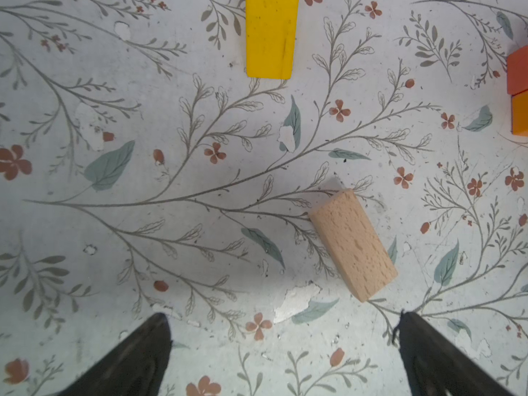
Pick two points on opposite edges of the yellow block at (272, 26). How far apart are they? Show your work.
Real span ≈ 2.9 cm
Endpoints: (245, 26), (296, 26)
Span in the image = 296 − 245 = 51 px
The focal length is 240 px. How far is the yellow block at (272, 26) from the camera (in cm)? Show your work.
Distance from the camera = focal length × real span / span in the image = 240 × 2.9 / 51 = 13.6 cm
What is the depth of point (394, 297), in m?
0.165
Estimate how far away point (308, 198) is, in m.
0.159
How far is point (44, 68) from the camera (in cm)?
14.0
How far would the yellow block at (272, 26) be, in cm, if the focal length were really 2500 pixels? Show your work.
Distance from the camera = focal length × real span / span in the image = 2500 × 2.9 / 51 = 142.2 cm
